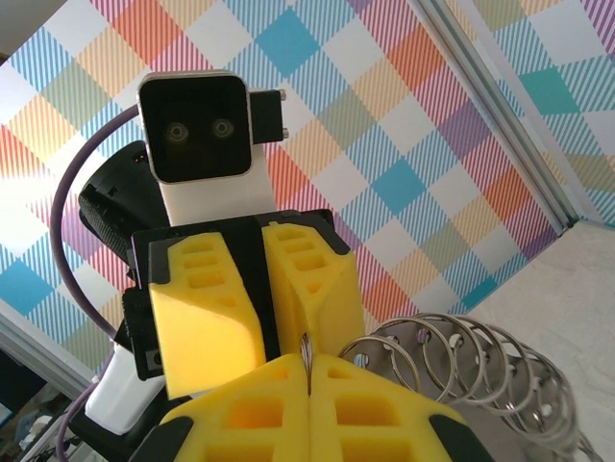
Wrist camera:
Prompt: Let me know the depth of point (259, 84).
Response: Around 69.7 cm.

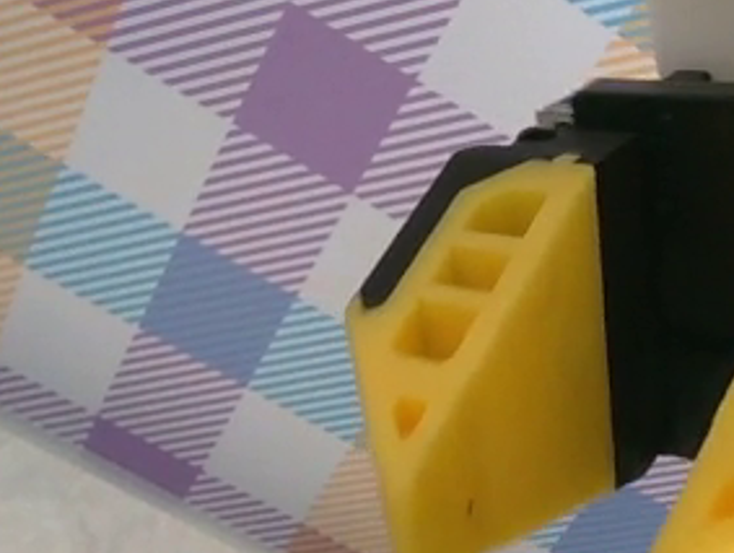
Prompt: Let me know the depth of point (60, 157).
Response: Around 72.1 cm.

